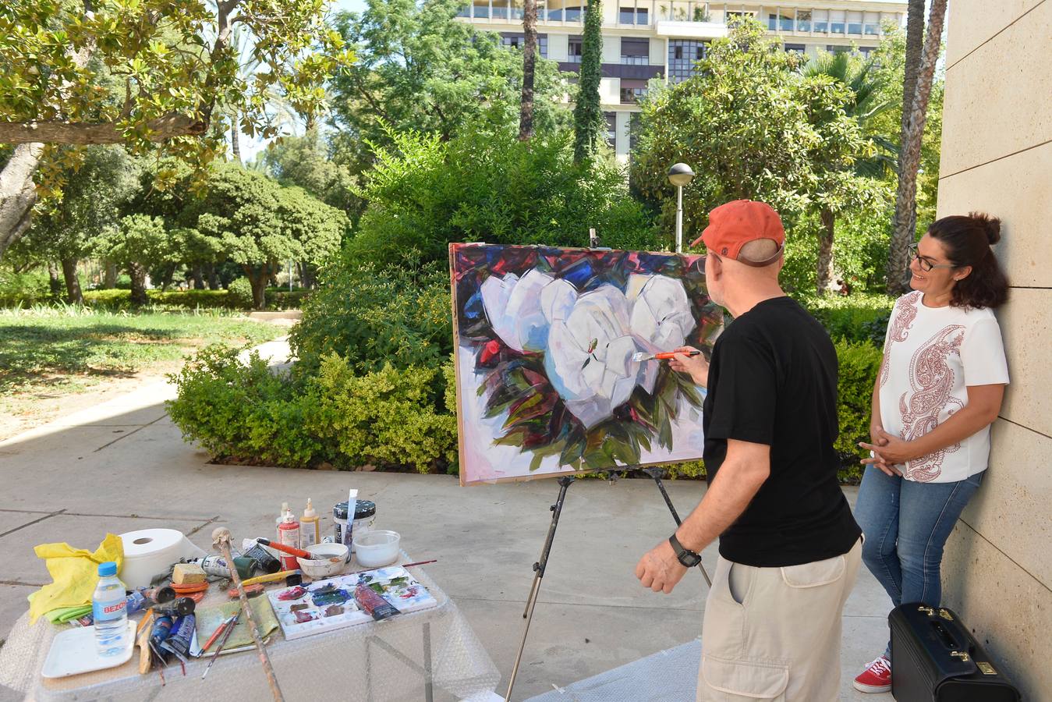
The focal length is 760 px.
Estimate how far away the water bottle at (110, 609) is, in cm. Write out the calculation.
Opposite edges: (105, 561), (112, 656)
Actual span parallel to the image plane ≈ 27.6 cm
Span in the image = sqrt((112 - 105)^2 + (656 - 561)^2) = 95 px
Distance from the camera = focal length * actual span / span in the image = 760 * 27.6 / 95 = 220.8 cm
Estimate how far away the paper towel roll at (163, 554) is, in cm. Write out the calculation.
Opposite edges: (123, 552), (205, 552)
Actual span parallel to the image plane ≈ 28.7 cm
Span in the image = 205 - 123 = 82 px
Distance from the camera = focal length * actual span / span in the image = 760 * 28.7 / 82 = 266.0 cm
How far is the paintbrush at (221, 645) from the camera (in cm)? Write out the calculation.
Opposite edges: (237, 614), (201, 677)
Actual span parallel to the image plane ≈ 22.1 cm
Span in the image = sqrt((237 - 201)^2 + (677 - 614)^2) = 73 px
Distance from the camera = focal length * actual span / span in the image = 760 * 22.1 / 73 = 230.1 cm
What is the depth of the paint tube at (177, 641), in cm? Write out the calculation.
Opposite edges: (194, 614), (169, 652)
Actual span parallel to the image plane ≈ 12.9 cm
Span in the image = sqrt((194 - 169)^2 + (652 - 614)^2) = 45 px
Distance from the camera = focal length * actual span / span in the image = 760 * 12.9 / 45 = 217.9 cm
